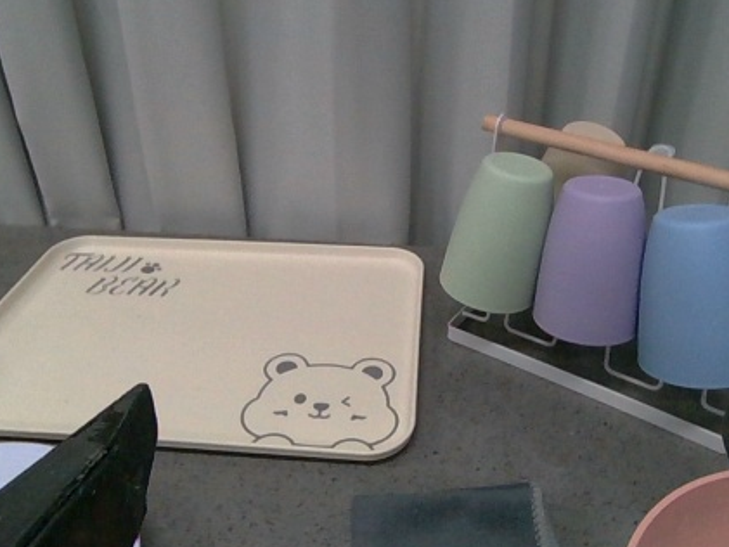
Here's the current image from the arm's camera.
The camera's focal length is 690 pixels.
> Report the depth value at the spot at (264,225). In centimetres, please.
Around 74.6 centimetres.
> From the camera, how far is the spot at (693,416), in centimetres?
Estimated at 49.8 centimetres.
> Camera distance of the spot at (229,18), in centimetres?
The spot at (229,18) sits about 63.3 centimetres away.
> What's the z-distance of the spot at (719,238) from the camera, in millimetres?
Depth: 419 millimetres.
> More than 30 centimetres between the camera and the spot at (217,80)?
yes
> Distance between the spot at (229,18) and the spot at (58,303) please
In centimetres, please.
Straight line: 30.9 centimetres.
